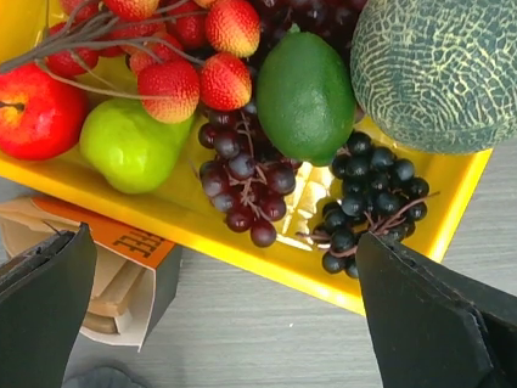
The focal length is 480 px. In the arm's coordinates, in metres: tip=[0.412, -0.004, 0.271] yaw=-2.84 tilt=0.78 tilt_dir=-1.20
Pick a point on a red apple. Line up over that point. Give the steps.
Red apple: pixel (31, 112)
Spot straight below the gripper: (244, 181)
Offset right in the picture ≈ -0.149 m
Offset up in the picture ≈ 0.050 m
Picture right, in the arm's axes = (cos(yaw), sin(yaw)) = (cos(-2.84), sin(-2.84)) = (-0.955, -0.297)
Picture up, in the arm's axes = (-sin(yaw), cos(yaw)) = (0.297, -0.955)
Move = offset right × picture right + offset up × picture up = -0.149 × (-0.955, -0.297) + 0.050 × (0.297, -0.955) = (0.157, -0.003) m
Target = tip + move = (0.412, -0.004) + (0.157, -0.003) = (0.569, -0.007) m
Distance to move = √(0.157² + (-0.003)²) = 0.157 m
Lined up before the move (within 0.02 m)? 0.157 ≥ 0.02, so no
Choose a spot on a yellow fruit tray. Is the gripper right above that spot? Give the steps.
Yellow fruit tray: pixel (176, 212)
Spot straight below the gripper: (244, 181)
Offset right in the picture ≈ -0.053 m
Offset up in the picture ≈ -0.026 m
Picture right, in the arm's axes = (cos(yaw), sin(yaw)) = (cos(-2.84), sin(-2.84)) = (-0.955, -0.297)
Picture up, in the arm's axes = (-sin(yaw), cos(yaw)) = (0.297, -0.955)
Move = offset right × picture right + offset up × picture up = -0.053 × (-0.955, -0.297) + (-0.026) × (0.297, -0.955) = (0.043, 0.041) m
Target = tip + move = (0.412, -0.004) + (0.043, 0.041) = (0.455, 0.037) m
Distance to move = √(0.043² + 0.041²) = 0.059 m
Lined up (within 0.02 m)? 0.059 ≥ 0.02, so no
